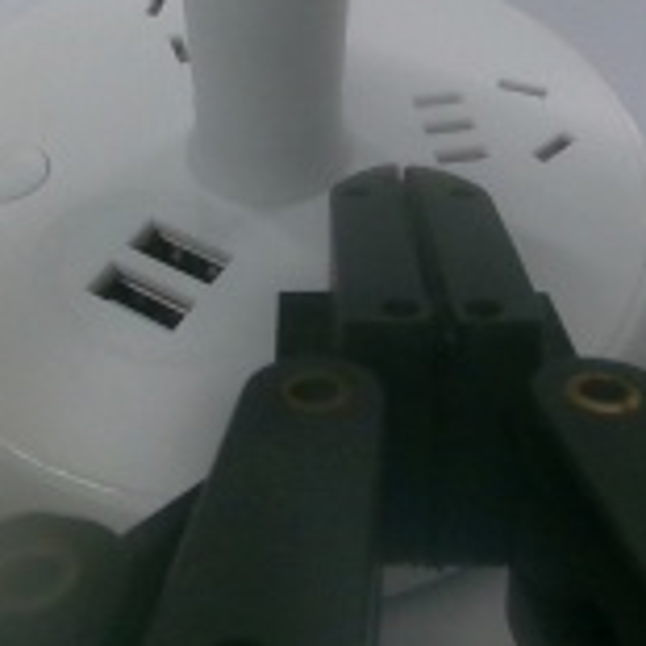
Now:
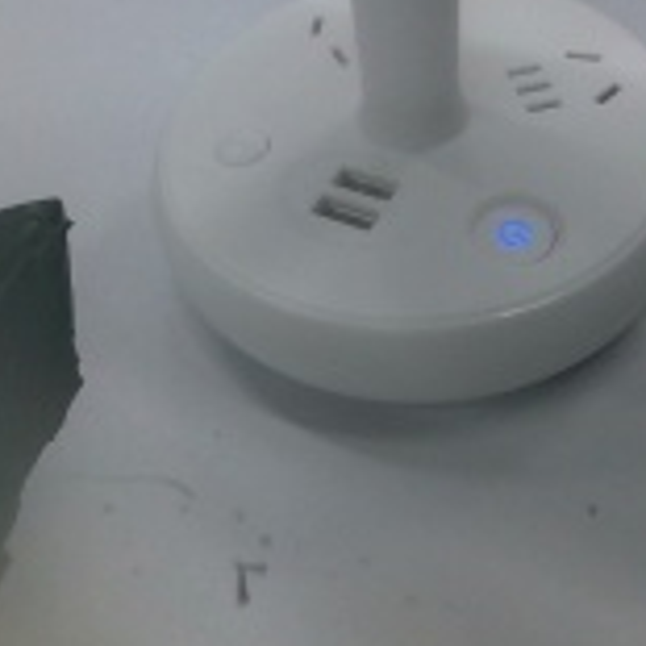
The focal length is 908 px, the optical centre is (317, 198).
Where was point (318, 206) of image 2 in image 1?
[103, 280]
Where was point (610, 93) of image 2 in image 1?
[556, 147]
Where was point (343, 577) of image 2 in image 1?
out of view
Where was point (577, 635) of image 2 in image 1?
out of view
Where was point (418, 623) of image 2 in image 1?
out of view
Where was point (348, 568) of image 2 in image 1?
out of view
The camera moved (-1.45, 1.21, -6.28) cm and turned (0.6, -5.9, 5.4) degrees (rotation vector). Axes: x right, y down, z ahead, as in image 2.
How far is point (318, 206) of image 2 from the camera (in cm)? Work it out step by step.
In image 1: (103, 280)
Lens distortion: small
Without the rotation = (103, 280) rotated by (-0.6, 5.9, -5.4) degrees = (208, 303)
Parallax in x = 208 - 318 = -110 px
Pixels from centre = 208 - 317 = -109 px
Depth = (focal length * move right - pixels from centre * move ahead) / parallax = (908 * (-1.45) - (-109) * (-6.28)) / (-110) = (-1316.6 - 684.52) / (-110) = -2001.12 / (-110) = 18.2 cm
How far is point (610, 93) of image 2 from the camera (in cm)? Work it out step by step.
In image 1: (556, 147)
Lens distortion: small
Without the rotation = (556, 147) rotated by (-0.6, 5.9, -5.4) degrees = (653, 128)
Parallax in x = 653 - 610 = 43 px
Pixels from centre = 653 - 317 = 336 px
Depth = (focal length * move right - pixels from centre * move ahead) / parallax = (908 * (-1.45) - 336 * (-6.28)) / 43 = (-1316.6 - (-2110.08)) / 43 = 793.48 / 43 = 18.5 cm
